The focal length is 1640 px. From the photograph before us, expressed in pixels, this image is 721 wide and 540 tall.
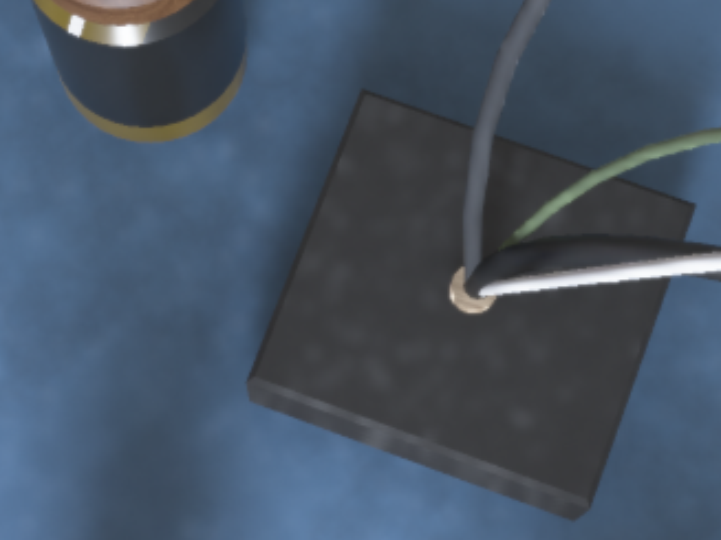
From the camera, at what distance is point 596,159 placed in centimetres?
51.9

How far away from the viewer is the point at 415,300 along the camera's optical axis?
472 mm

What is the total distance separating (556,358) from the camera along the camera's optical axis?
1.538ft

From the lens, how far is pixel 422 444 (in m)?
0.462

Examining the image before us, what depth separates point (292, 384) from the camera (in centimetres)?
46.4

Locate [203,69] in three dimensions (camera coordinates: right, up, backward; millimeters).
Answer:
(-45, 57, -473)

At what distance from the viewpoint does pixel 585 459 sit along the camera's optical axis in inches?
18.15

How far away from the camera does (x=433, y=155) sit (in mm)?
484

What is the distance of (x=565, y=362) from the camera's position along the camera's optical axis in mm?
469

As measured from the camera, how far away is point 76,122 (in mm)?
518

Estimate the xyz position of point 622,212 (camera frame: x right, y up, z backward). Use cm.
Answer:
(7.5, 1.6, -48.1)

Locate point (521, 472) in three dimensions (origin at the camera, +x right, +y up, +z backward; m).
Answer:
(0.045, -0.057, -0.459)
